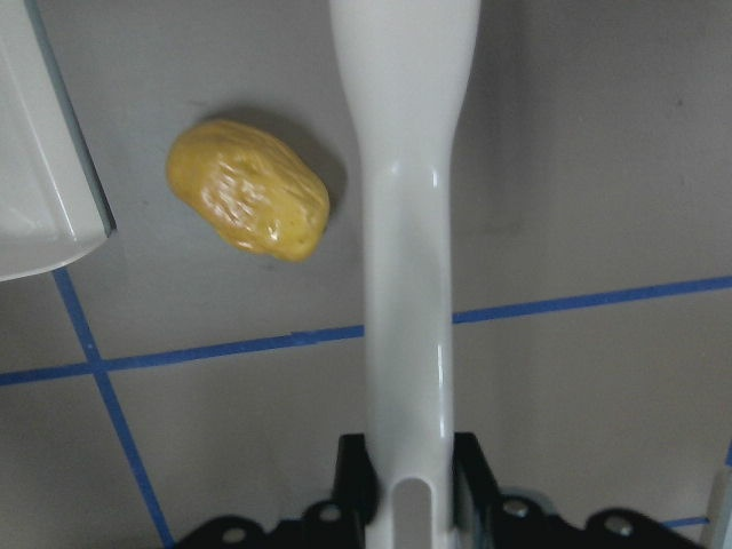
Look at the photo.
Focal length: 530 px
The spot at pixel <165, 277> has a depth from the camera of 34 centimeters.
Going straight from the spot at pixel <220, 392> to the spot at pixel <176, 397> covers 3 centimeters.
Looking through the camera, the spot at pixel <695, 120> is about 32 centimeters away.
The camera's distance to the spot at pixel <220, 392> comes out to 38 centimeters.
